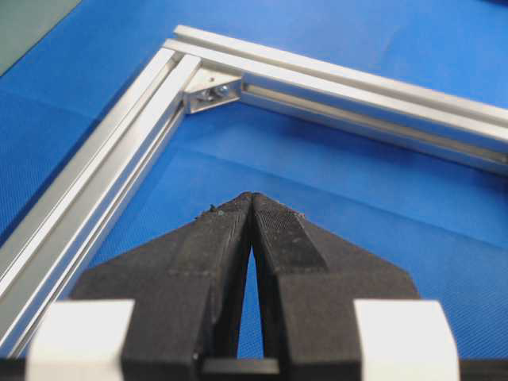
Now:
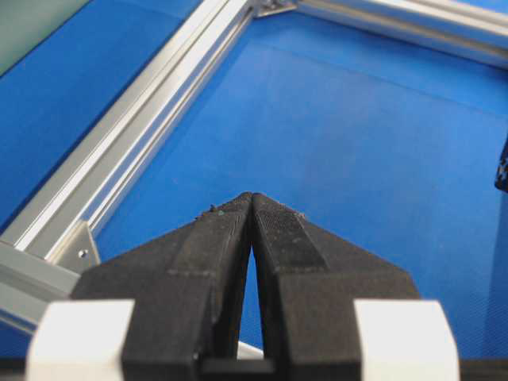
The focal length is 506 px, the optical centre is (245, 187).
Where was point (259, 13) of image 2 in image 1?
[192, 109]
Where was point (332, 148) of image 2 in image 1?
hidden
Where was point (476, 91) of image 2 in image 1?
[473, 213]
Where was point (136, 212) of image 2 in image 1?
out of view
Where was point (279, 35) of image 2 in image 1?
[220, 137]
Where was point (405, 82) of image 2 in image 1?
[381, 204]
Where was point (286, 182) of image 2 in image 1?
out of view
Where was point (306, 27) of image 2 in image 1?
[255, 123]
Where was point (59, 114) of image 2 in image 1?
out of view
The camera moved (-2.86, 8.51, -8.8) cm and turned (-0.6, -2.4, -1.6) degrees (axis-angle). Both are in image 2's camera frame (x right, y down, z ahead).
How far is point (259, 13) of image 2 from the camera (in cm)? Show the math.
Match in image 1: (192, 109)
Lens distortion: small
With the camera's turn undone = (192, 109) rotated by (0.6, 2.4, 1.6) degrees = (216, 103)
Parallax in y = 103 - 13 = 90 px
Pixels from centre = 103 - 187 = -84 px
Depth = (focal length × move down - pixels from centre × move ahead) / parallax = (506 × 8.51 - (-84) × (-8.8)) / 90 = (4306.06 - 739.2) / 90 = 3566.86 / 90 = 39.6 cm
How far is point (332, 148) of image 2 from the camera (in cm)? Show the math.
Match in image 1: hidden, so can't triangulate
Depth ≈ 32.3 cm
